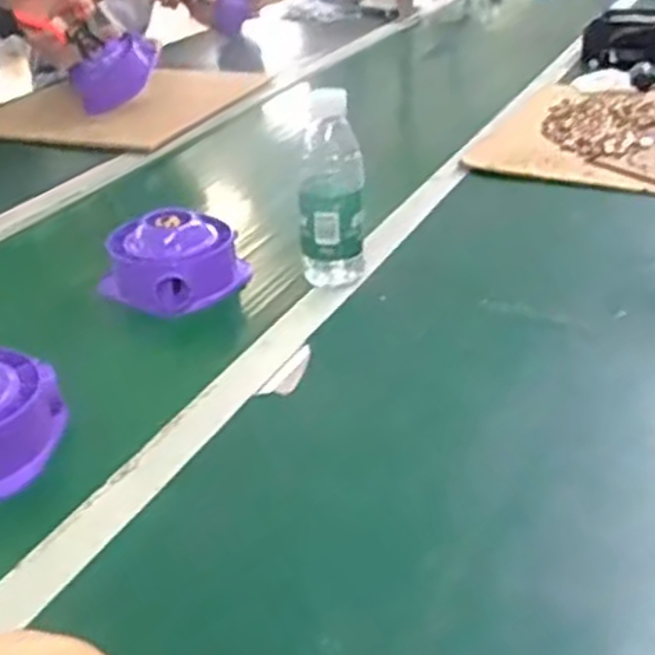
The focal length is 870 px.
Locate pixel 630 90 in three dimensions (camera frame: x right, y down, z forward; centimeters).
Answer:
(45.3, -35.6, 132.7)

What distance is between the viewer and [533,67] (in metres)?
2.402

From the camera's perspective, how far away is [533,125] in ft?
3.979

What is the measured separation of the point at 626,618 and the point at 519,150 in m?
0.732

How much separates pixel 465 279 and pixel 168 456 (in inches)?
14.89

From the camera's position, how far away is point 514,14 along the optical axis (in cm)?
241.3

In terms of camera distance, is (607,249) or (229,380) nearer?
(229,380)

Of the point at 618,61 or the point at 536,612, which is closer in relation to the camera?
the point at 536,612

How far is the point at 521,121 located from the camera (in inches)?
48.91

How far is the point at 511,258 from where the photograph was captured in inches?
35.32

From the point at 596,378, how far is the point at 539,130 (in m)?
0.556

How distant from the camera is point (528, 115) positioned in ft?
4.139

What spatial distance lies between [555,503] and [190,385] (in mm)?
348

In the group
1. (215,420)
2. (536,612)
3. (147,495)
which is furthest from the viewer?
(215,420)

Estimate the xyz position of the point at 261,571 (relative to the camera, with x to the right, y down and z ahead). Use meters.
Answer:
(-0.041, 0.147, 0.530)

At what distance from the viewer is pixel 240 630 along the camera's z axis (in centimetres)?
49.0

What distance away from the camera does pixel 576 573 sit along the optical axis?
0.537 meters

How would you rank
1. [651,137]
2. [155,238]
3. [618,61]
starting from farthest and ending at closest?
[618,61] → [651,137] → [155,238]

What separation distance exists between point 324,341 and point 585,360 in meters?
0.219

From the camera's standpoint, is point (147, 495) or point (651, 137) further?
point (651, 137)

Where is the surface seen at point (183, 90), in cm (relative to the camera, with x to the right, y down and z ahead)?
(-24.1, -39.8, 142.2)

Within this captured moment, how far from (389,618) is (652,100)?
991 millimetres

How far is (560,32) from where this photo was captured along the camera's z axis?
244.9cm
